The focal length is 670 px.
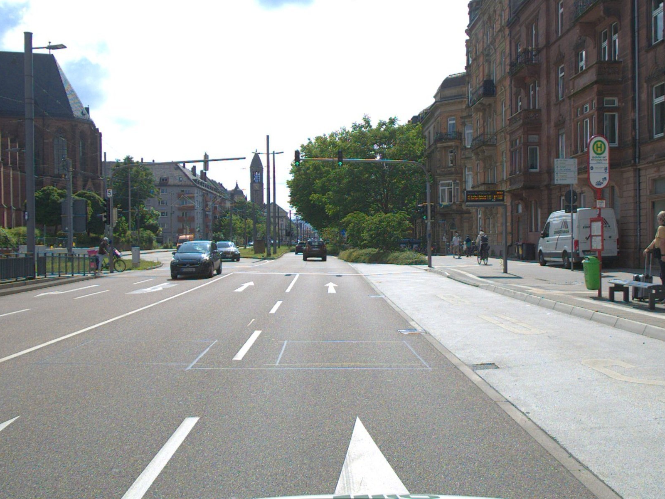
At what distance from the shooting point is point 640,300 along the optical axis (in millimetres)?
14065

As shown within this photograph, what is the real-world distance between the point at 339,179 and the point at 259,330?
2538 inches

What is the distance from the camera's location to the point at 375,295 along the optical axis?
1976cm

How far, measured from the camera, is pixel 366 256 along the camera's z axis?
47.1 meters

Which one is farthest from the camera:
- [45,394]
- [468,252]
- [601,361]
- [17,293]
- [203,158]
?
[468,252]

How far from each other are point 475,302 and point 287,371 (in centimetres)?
901

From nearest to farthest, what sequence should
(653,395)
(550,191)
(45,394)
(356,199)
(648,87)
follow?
(653,395), (45,394), (648,87), (550,191), (356,199)

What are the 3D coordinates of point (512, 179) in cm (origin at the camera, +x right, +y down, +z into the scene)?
(1145, -427, 4240)

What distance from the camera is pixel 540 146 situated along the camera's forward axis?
4017 cm

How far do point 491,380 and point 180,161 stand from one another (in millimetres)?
29801

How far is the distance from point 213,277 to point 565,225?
15.7 m

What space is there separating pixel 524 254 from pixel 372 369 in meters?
35.5

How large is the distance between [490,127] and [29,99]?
36.8 meters

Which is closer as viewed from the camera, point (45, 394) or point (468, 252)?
point (45, 394)

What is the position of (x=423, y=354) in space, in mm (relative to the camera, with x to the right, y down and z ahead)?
(1281, 1408, 9423)

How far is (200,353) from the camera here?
31.1 feet

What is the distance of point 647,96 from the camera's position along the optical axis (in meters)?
27.4

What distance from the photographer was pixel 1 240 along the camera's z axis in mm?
67103

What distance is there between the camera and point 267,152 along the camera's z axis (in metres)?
56.8

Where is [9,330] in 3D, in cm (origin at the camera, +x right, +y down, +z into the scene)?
(-581, 139, 1227)

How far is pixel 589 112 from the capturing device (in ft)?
99.0

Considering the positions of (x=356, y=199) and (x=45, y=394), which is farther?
(x=356, y=199)

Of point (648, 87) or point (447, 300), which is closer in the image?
point (447, 300)
